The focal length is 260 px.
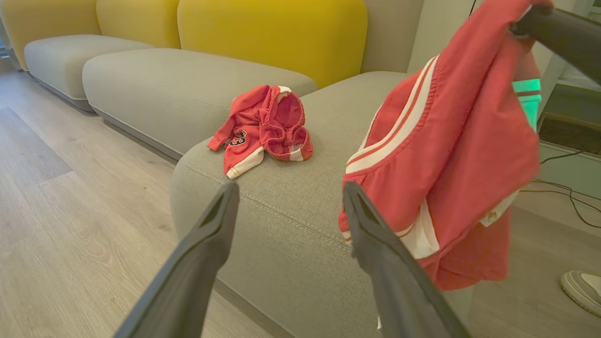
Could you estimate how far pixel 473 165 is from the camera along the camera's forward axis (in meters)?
0.156

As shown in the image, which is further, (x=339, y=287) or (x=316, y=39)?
(x=316, y=39)

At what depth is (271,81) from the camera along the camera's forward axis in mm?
972

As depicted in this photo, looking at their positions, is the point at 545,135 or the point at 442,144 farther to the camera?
the point at 545,135

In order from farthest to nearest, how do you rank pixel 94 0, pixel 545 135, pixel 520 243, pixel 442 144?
pixel 94 0 > pixel 545 135 > pixel 520 243 > pixel 442 144

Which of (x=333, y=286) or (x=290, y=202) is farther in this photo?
(x=290, y=202)

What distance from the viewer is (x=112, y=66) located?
114.9cm

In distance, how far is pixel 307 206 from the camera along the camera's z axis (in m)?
0.391

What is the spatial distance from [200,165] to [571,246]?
1.151 metres

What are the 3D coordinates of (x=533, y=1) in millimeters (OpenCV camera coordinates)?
(135, -96, 141)

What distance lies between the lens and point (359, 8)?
111.6 centimetres

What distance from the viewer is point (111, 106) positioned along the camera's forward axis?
1197 millimetres

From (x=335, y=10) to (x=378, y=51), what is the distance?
1.005 feet

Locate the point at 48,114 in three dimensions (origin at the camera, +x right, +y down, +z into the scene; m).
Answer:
(-1.530, -0.327, 1.494)

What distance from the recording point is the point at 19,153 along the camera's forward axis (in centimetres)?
112.1

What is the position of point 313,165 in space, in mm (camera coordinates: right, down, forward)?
(21, -6, 450)

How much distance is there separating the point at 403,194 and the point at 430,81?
0.078m

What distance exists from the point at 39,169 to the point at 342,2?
1441mm

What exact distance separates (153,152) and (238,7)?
2.746 ft

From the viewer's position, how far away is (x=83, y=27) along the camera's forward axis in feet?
6.788

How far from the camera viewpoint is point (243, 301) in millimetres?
624

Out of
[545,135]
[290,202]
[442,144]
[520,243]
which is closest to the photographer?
[442,144]

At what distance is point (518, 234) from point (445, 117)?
3.208ft
